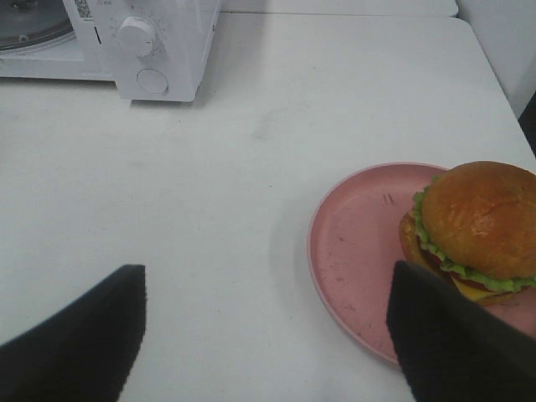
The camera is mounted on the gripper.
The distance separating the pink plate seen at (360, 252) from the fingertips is 0.30 m.
